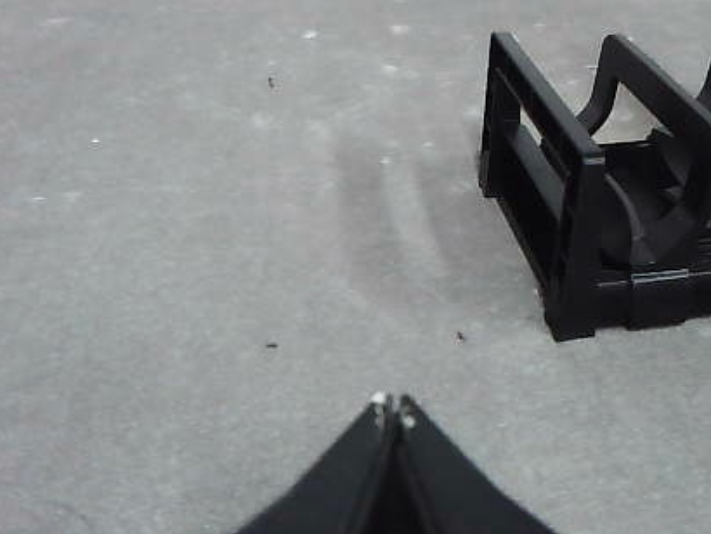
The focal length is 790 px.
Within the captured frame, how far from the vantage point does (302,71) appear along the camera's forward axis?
506 millimetres

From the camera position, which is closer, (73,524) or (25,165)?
(73,524)

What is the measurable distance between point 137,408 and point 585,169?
0.172 m

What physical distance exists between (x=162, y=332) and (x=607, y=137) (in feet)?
0.858

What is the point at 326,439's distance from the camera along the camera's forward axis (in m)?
0.261

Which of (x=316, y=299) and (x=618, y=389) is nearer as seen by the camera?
(x=618, y=389)

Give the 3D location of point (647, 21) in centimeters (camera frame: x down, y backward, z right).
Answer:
(-18.1, -57.1, 21.5)

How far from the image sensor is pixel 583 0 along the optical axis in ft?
1.993

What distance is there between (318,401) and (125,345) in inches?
3.11

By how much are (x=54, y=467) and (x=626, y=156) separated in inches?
11.08

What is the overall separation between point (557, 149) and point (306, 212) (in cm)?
13.5

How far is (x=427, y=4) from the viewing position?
60.9 centimetres

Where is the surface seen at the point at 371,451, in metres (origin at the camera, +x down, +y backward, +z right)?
(0.025, -0.108, 0.002)

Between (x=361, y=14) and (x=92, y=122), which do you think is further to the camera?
(x=361, y=14)

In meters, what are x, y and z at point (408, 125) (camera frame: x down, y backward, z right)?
(-0.080, -0.445, 0.030)

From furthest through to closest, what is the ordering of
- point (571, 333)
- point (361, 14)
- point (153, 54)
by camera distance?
point (361, 14) → point (153, 54) → point (571, 333)

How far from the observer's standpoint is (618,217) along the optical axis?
31.8cm

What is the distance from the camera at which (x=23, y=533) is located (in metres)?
0.236

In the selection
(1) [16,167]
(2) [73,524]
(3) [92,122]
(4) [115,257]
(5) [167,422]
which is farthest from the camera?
(3) [92,122]

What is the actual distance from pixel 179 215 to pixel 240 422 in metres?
0.136

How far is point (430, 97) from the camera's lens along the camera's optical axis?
0.472 metres

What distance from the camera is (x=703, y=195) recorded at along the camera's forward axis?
277 millimetres

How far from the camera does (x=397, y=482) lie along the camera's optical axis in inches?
4.35
